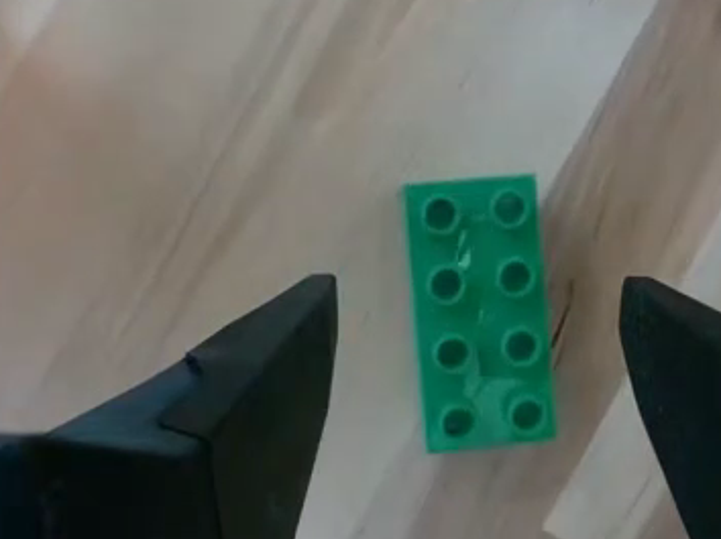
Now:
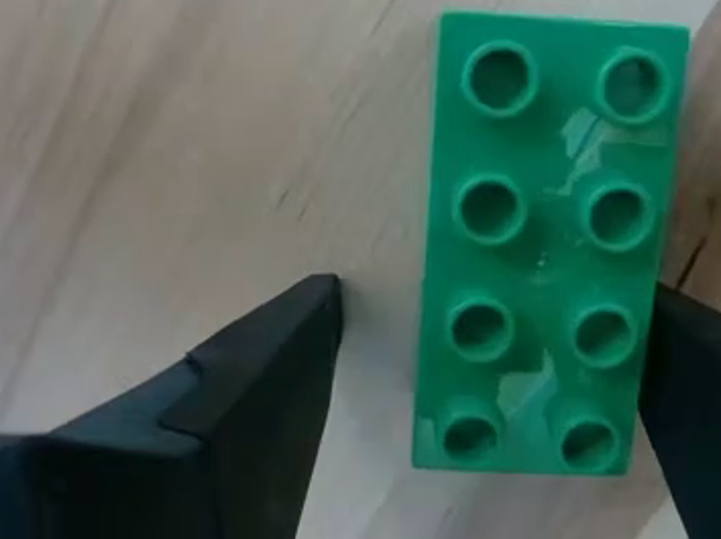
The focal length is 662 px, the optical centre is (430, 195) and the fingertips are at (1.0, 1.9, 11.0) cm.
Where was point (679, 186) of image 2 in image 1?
[549, 267]
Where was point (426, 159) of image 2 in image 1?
[407, 262]
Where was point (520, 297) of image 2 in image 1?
[472, 333]
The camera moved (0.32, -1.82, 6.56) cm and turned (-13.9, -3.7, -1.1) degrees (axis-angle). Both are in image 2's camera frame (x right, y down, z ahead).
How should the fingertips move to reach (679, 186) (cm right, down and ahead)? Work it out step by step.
Match in image 1: (549, 267)
Lens distortion: small
With the camera's turn undone = (549, 267) rotated by (13.9, 3.7, 1.1) degrees = (594, 108)
Shift in x = 594 - 679 = -85 px
Pixels from centre = 594 - 430 = 164 px
Depth = (focal length * move right - pixels from centre * move ahead) / shift = (662 * 0.32 - 164 * 6.56) / (-85) = (211.84 - 1075.84) / (-85) = -864 / (-85) = 10.2 cm
Right of the camera = (x - centre x) * depth / focal length = (679 - 430) * 10.2 / 662 = 3.8 cm
Down from the camera = (y - centre y) * depth / focal length = (186 - 195) * 10.2 / 662 = -0.1 cm
From the fingertips = (right, down, depth) - fingertips = (3.8, -0.1, 10.2) - (1.0, 1.9, 11.0) = (2.8, -2.0, -0.8) cm
Between the fingers? no
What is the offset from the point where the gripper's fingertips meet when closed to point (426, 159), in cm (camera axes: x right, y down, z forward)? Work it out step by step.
Match in image 1: (407, 262)
Lens distortion: small
With the camera's turn undone = (407, 262) rotated by (13.9, 3.7, 1.1) degrees = (450, 100)
Shift in y = 100 - 159 = -59 px
Pixels from centre = 100 - 195 = -95 px
Depth = (focal length * move down - pixels from centre * move ahead) / shift = (662 * (-1.82) - (-95) * 6.56) / (-59) = (-1204.84 - (-623.2)) / (-59) = -581.64 / (-59) = 9.9 cm
Right of the camera = (x - centre x) * depth / focal length = (426 - 430) * 9.9 / 662 = -0.1 cm
Down from the camera = (y - centre y) * depth / focal length = (159 - 195) * 9.9 / 662 = -0.5 cm
From the fingertips = (right, down, depth) - fingertips = (-0.1, -0.5, 9.9) - (1.0, 1.9, 11.0) = (-1.1, -2.4, -1.1) cm
Between the fingers? no
